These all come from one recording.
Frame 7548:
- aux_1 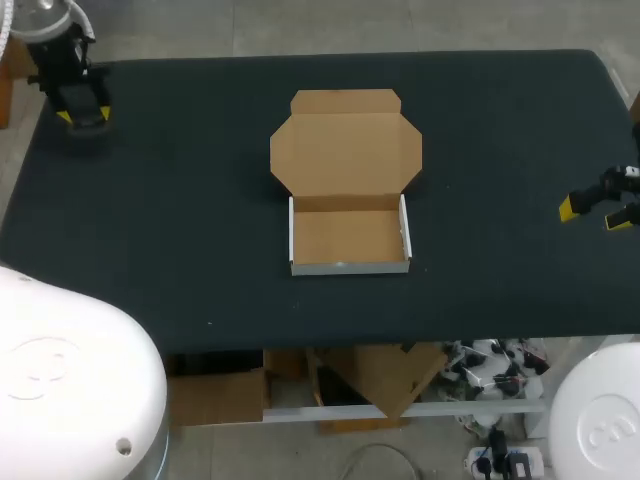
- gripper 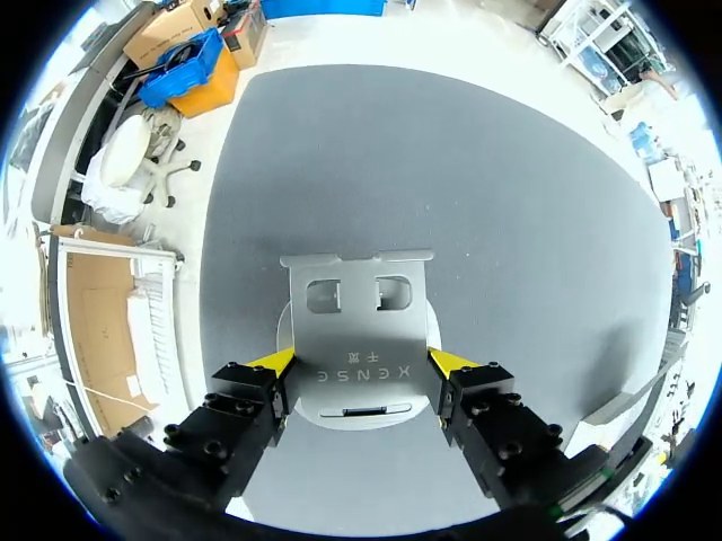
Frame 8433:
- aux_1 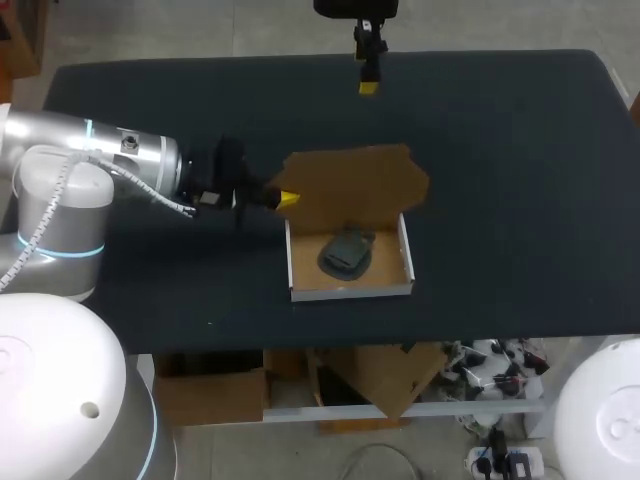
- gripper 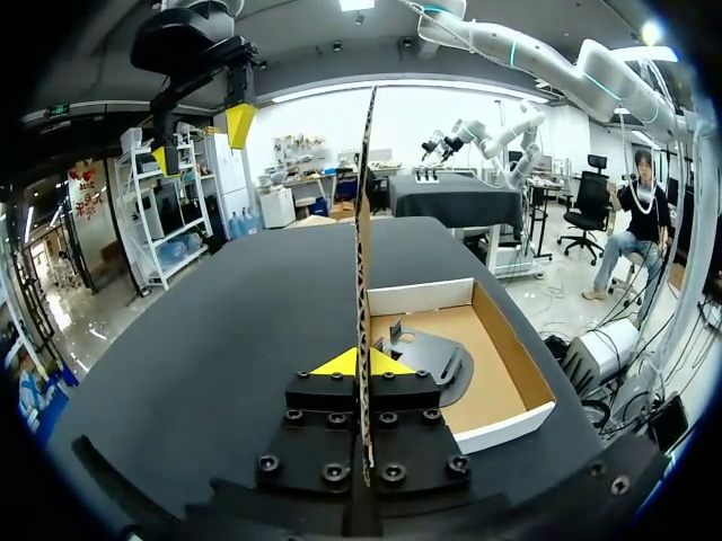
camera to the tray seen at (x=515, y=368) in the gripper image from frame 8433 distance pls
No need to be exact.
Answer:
176 mm
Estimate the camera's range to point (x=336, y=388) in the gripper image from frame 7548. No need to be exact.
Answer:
98 mm
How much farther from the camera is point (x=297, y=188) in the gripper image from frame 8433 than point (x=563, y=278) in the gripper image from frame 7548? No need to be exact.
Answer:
4173 mm
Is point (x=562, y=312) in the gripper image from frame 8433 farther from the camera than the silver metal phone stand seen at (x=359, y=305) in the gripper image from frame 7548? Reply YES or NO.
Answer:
YES
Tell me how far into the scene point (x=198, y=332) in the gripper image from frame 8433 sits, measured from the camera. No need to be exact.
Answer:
286 mm
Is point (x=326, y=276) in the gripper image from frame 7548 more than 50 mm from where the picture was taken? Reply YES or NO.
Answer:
YES
